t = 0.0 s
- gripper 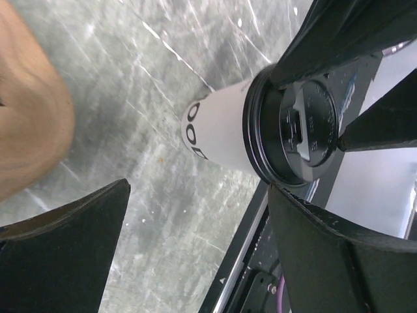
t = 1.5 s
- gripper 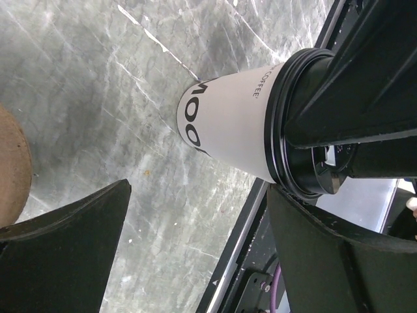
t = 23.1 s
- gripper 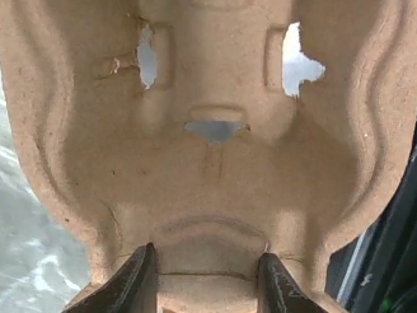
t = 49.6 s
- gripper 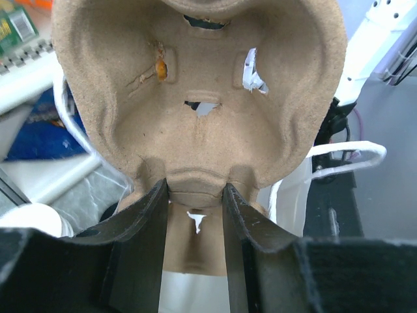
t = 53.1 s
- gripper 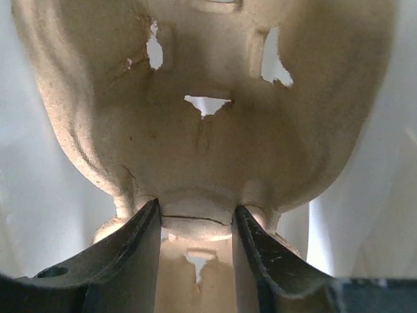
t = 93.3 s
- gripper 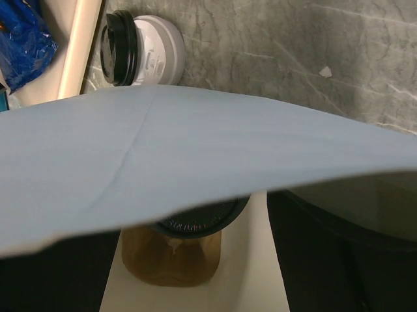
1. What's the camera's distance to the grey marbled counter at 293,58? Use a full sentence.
Along the camera's viewing axis, the grey marbled counter at 293,58 is 23.0 cm out.
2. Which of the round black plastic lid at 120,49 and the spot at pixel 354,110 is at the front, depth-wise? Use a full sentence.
Out of the round black plastic lid at 120,49 and the spot at pixel 354,110, closest to the camera is the spot at pixel 354,110.
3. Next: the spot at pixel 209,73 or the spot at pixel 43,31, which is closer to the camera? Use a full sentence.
Looking at the spot at pixel 209,73 and the spot at pixel 43,31, what sits nearer the lens is the spot at pixel 209,73.
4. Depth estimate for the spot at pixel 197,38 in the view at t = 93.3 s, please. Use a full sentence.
The spot at pixel 197,38 in the view at t = 93.3 s appears at a camera distance of 27.6 cm.
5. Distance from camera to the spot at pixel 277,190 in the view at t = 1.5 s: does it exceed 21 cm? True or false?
false
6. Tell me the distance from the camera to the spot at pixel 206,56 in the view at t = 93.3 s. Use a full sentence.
The spot at pixel 206,56 in the view at t = 93.3 s appears at a camera distance of 27.4 cm.
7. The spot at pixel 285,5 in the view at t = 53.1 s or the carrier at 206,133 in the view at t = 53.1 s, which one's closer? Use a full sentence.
Checking the carrier at 206,133 in the view at t = 53.1 s against the spot at pixel 285,5 in the view at t = 53.1 s, the one with less depth is the spot at pixel 285,5 in the view at t = 53.1 s.
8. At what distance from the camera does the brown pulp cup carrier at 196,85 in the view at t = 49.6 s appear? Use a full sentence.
The scene depth at the brown pulp cup carrier at 196,85 in the view at t = 49.6 s is 14.1 cm.
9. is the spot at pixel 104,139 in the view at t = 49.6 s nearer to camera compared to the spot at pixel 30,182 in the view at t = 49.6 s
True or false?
true
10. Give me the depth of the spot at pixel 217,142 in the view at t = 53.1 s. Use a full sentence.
The spot at pixel 217,142 in the view at t = 53.1 s lies at roughly 14.2 cm from the camera.
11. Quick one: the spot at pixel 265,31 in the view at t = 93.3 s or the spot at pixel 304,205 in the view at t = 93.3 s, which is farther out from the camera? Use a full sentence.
Of the spot at pixel 304,205 in the view at t = 93.3 s and the spot at pixel 265,31 in the view at t = 93.3 s, the one sitting further away is the spot at pixel 265,31 in the view at t = 93.3 s.
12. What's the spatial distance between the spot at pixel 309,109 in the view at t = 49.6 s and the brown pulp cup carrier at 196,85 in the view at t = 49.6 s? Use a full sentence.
A straight line from the spot at pixel 309,109 in the view at t = 49.6 s to the brown pulp cup carrier at 196,85 in the view at t = 49.6 s would be 6.5 cm long.
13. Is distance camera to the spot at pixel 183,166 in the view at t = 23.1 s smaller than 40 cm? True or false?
true
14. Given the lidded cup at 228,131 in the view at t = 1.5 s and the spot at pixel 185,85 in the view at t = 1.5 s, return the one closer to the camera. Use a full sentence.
Of the lidded cup at 228,131 in the view at t = 1.5 s and the spot at pixel 185,85 in the view at t = 1.5 s, the camera is closer to the lidded cup at 228,131 in the view at t = 1.5 s.
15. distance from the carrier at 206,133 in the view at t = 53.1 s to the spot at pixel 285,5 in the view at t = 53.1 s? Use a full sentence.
The real-world distance between the carrier at 206,133 in the view at t = 53.1 s and the spot at pixel 285,5 in the view at t = 53.1 s is approximately 5.6 cm.
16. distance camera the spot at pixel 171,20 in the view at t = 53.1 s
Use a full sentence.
The camera is separated from the spot at pixel 171,20 in the view at t = 53.1 s by 12.6 cm.
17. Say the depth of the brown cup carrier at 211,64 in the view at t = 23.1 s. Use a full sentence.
The brown cup carrier at 211,64 in the view at t = 23.1 s lies at roughly 16.8 cm from the camera.
